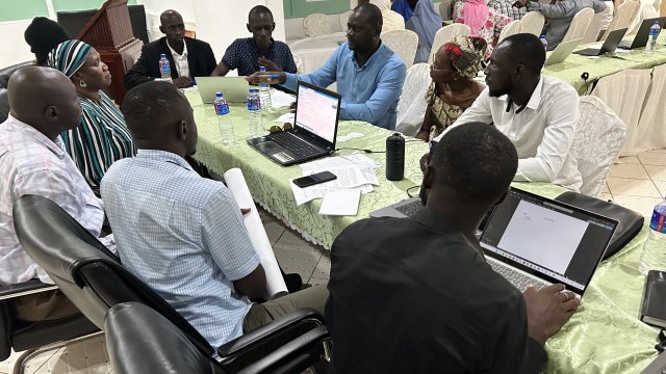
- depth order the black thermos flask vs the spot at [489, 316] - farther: the black thermos flask
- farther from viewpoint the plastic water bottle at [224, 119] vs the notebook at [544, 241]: the plastic water bottle
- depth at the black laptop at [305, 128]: 2.64 m
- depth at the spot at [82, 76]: 2.57 m
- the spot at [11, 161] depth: 1.92 m
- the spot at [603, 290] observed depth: 1.67 m
